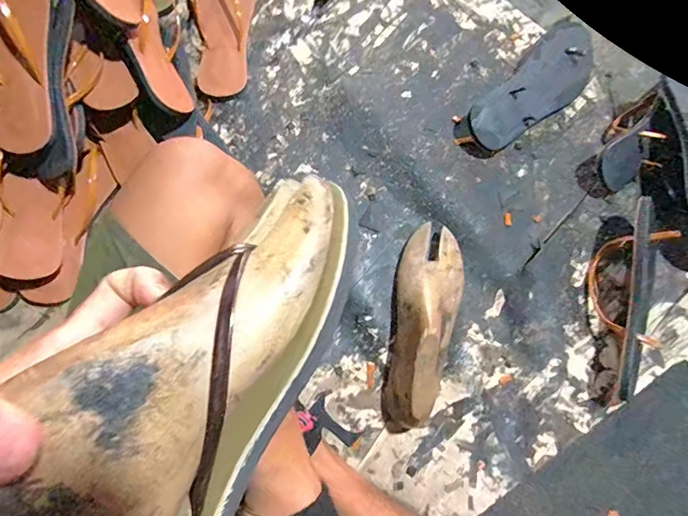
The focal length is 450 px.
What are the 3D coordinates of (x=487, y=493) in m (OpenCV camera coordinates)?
(0.165, 0.271, 0.519)

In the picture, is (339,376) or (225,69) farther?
(225,69)

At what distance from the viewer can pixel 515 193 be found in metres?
0.617

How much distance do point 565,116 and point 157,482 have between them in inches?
26.69

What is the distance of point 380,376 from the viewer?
1.832 ft

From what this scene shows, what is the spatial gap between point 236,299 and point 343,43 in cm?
58.2

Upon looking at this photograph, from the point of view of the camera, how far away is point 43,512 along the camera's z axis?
166mm

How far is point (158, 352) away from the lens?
0.600 ft

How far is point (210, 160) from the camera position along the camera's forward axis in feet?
1.335

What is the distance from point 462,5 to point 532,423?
1.987 ft

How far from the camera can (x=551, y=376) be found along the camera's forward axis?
1.789ft

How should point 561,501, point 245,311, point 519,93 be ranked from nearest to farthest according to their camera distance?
point 245,311, point 561,501, point 519,93

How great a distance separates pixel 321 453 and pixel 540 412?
0.265 m

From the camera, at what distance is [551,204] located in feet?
2.017

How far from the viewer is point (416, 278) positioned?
21.25 inches

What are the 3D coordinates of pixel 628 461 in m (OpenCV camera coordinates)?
(0.327, 0.234, 0.520)

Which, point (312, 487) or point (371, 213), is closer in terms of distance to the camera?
point (312, 487)

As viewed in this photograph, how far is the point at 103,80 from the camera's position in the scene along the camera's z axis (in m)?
0.550

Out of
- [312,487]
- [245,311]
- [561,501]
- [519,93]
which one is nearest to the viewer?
[245,311]

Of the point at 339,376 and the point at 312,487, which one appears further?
the point at 339,376

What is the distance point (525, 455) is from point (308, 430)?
0.257 metres

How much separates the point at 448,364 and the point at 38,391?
467 mm

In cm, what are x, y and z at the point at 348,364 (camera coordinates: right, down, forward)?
(0.5, 13.2, 56.0)
